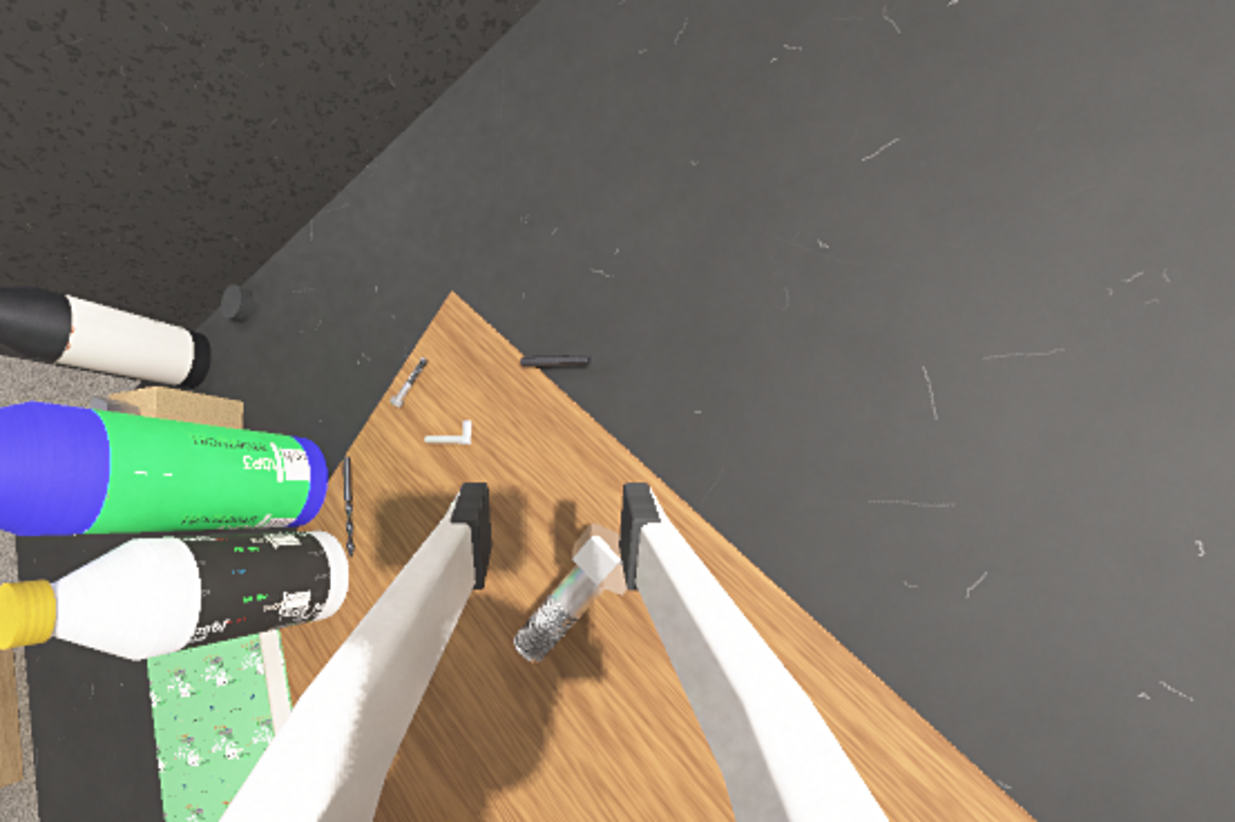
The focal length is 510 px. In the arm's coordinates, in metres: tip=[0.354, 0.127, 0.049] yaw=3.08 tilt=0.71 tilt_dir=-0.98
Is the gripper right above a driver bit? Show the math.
Driver bit: pixel (557, 360)
Where the gripper would land if lowered straight down: (655, 513)
Gap right in the image ≈ -0.055 m
Gap up in the image ≈ 0.086 m
Image right, in the arm's axes = (cos(yaw), sin(yaw)) = (cos(3.08), sin(3.08)) = (-0.998, 0.062)
Image up, in the arm's axes = (-sin(yaw), cos(yaw)) = (-0.062, -0.998)
Move = gap right × image right + gap up × image up = -0.055 × (-0.998, 0.062) + 0.086 × (-0.062, -0.998) = (0.050, -0.089) m
New position = tip + move = (0.354, 0.127) + (0.050, -0.089) = (0.404, 0.038) m
Length of the move = √(0.050² + (-0.089)²) = 0.102 m
Lined up (within 0.02 m)? 0.102 ≥ 0.02, so no
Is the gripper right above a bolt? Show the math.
Bolt: pixel (575, 593)
Where the gripper would land if lowered straight down: (655, 513)
Gap right in the image ≈ -0.035 m
Gap up in the image ≈ -0.040 m
Image right, in the arm's axes = (cos(yaw), sin(yaw)) = (cos(3.08), sin(3.08)) = (-0.998, 0.062)
Image up, in the arm's axes = (-sin(yaw), cos(yaw)) = (-0.062, -0.998)
Move = gap right × image right + gap up × image up = -0.035 × (-0.998, 0.062) + (-0.040) × (-0.062, -0.998) = (0.037, 0.038) m
New position = tip + move = (0.354, 0.127) + (0.037, 0.038) = (0.391, 0.165) m
Length of the move = √(0.037² + 0.038²) = 0.053 m
Lined up (within 0.02 m)? 0.053 ≥ 0.02, so no
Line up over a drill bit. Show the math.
Drill bit: pixel (349, 503)
Where the gripper would land if lowered straight down: (655, 513)
Gap right in the image ≈ -0.224 m
Gap up in the image ≈ 0.005 m
Image right, in the arm's axes = (cos(yaw), sin(yaw)) = (cos(3.08), sin(3.08)) = (-0.998, 0.062)
Image up, in the arm's axes = (-sin(yaw), cos(yaw)) = (-0.062, -0.998)
Move = gap right × image right + gap up × image up = -0.224 × (-0.998, 0.062) + 0.005 × (-0.062, -0.998) = (0.223, -0.019) m
New position = tip + move = (0.354, 0.127) + (0.223, -0.019) = (0.577, 0.108) m
Length of the move = √(0.223² + (-0.019)²) = 0.224 m
Lined up before moving (within 0.02 m)? 0.224 ≥ 0.02, so no
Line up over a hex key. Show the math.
Hex key: pixel (452, 438)
Where the gripper would land if lowered straight down: (655, 513)
Gap right in the image ≈ -0.130 m
Gap up in the image ≈ 0.046 m
Image right, in the arm's axes = (cos(yaw), sin(yaw)) = (cos(3.08), sin(3.08)) = (-0.998, 0.062)
Image up, in the arm's axes = (-sin(yaw), cos(yaw)) = (-0.062, -0.998)
Move = gap right × image right + gap up × image up = -0.130 × (-0.998, 0.062) + 0.046 × (-0.062, -0.998) = (0.127, -0.054) m
New position = tip + move = (0.354, 0.127) + (0.127, -0.054) = (0.481, 0.073) m
Length of the move = √(0.127² + (-0.054)²) = 0.138 m
Lined up before moving (within 0.02 m)? 0.138 ≥ 0.02, so no
